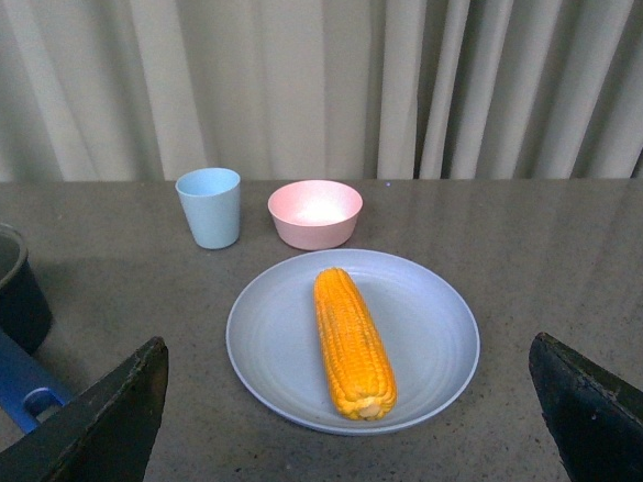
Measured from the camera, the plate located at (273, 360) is 382 millimeters away.
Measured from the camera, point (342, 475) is 302 millimeters away.
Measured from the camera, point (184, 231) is 576 millimeters away.
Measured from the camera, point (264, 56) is 618 millimeters away.
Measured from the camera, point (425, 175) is 710 millimeters away.
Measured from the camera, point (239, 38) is 626 millimeters away.
